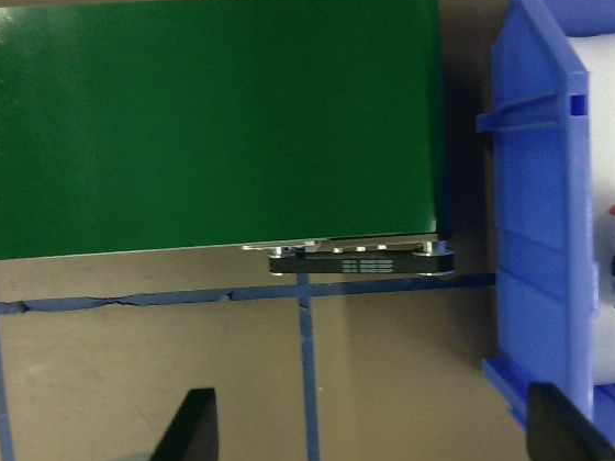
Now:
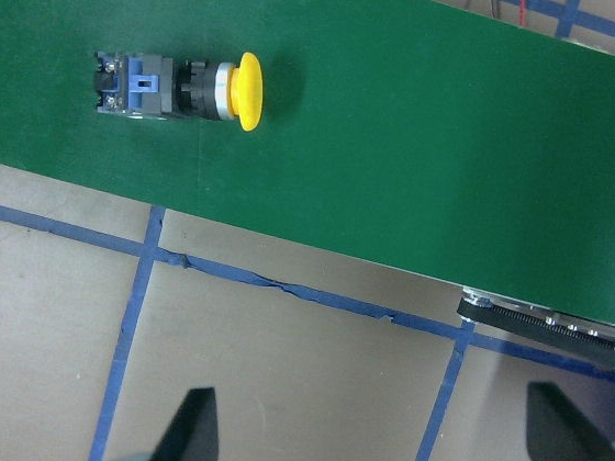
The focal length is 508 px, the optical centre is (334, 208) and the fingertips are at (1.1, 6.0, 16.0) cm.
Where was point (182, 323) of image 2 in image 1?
[42, 363]
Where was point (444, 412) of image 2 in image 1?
[314, 366]
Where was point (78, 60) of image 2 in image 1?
out of view
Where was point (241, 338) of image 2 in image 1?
[101, 360]
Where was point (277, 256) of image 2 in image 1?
[102, 274]
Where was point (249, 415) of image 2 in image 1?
[137, 427]
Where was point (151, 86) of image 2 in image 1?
out of view
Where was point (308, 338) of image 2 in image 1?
[161, 340]
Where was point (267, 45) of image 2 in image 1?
out of view
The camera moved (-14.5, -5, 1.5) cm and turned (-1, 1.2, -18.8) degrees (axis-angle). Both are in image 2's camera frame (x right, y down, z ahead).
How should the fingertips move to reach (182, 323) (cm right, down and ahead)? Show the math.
Match in image 1: (42, 363)
Lens distortion: small
Without the rotation = (42, 363) rotated by (1, -1.2, 18.8) degrees = (-5, 251)
Shift in x = -5 − 182 = -187 px
Pixels from centre = -5 − 334 = -339 px
Depth = (focal length × move right − pixels from centre × move ahead) / shift = (508 × (-14.5) − (-339) × 1.5) / (-187) = (-7366 − (-508.5)) / (-187) = -6857.5 / (-187) = 36.7 cm
Right of the camera = (x − centre x) × depth / focal length = (182 − 334) × 36.7 / 508 = -11.0 cm
Down from the camera = (y − centre y) × depth / focal length = (323 − 208) × 36.7 / 508 = 8.3 cm
From the fingertips = (right, down, depth) − fingertips = (-11.0, 8.3, 36.7) − (1.1, 6.0, 16.0) = (-12.1, 2.3, 20.7) cm
Would closing now pinch that exact spot? no
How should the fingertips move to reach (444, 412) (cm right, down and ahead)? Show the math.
Match in image 1: (314, 366)
Lens distortion: small
Without the rotation = (314, 366) rotated by (1, -1.2, 18.8) degrees = (255, 340)
Shift in x = 255 − 444 = -189 px
Pixels from centre = 255 − 334 = -79 px
Depth = (focal length × move right − pixels from centre × move ahead) / shift = (508 × (-14.5) − (-79) × 1.5) / (-189) = (-7366 − (-118.5)) / (-189) = -7247.5 / (-189) = 38.3 cm
Right of the camera = (x − centre x) × depth / focal length = (444 − 334) × 38.3 / 508 = 8.3 cm
Down from the camera = (y − centre y) × depth / focal length = (412 − 208) × 38.3 / 508 = 15.4 cm
From the fingertips = (right, down, depth) − fingertips = (8.3, 15.4, 38.3) − (1.1, 6.0, 16.0) = (7.2, 9.4, 22.3) cm
Would closing now pinch that exact spot? no
